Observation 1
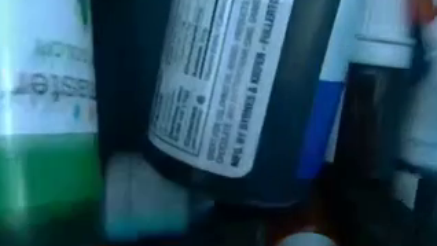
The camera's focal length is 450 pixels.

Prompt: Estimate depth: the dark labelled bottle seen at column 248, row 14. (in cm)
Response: About 6.9 cm

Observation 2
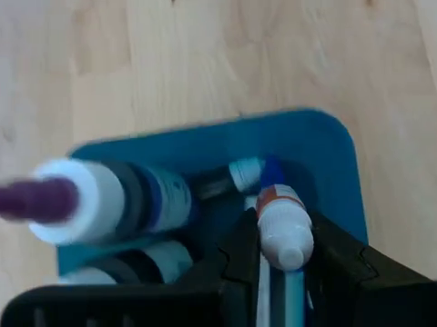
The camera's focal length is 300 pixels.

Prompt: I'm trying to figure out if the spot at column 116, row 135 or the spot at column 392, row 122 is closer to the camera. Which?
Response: The spot at column 392, row 122

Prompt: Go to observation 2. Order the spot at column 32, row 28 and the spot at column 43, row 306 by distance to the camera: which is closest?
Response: The spot at column 43, row 306

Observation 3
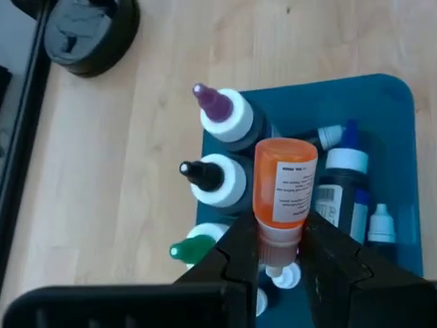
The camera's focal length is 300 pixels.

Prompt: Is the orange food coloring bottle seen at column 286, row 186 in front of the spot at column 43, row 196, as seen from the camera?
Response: Yes

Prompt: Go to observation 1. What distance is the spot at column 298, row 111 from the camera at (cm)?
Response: About 7.1 cm

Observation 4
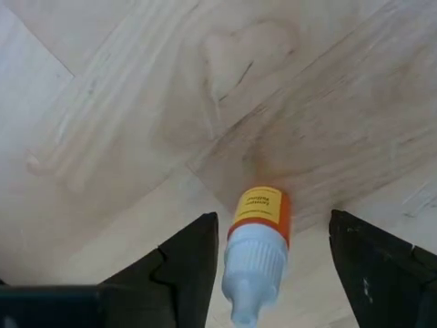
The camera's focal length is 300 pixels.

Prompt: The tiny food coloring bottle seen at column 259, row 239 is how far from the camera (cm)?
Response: About 8.4 cm

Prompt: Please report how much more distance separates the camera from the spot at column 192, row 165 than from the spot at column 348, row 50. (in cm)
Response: About 2.8 cm

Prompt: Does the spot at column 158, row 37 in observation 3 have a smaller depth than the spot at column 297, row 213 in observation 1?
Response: No

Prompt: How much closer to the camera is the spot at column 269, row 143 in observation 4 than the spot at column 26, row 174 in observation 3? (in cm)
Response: 29.6 cm

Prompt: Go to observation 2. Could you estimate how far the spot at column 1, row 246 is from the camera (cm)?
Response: About 21.7 cm

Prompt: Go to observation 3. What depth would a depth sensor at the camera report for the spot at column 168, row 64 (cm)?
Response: About 32.5 cm

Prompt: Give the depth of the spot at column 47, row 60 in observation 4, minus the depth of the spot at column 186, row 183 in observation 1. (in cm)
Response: 2.9 cm

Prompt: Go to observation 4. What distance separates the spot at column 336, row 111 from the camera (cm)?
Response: About 8.9 cm

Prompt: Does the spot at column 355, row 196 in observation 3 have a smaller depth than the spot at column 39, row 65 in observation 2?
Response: Yes

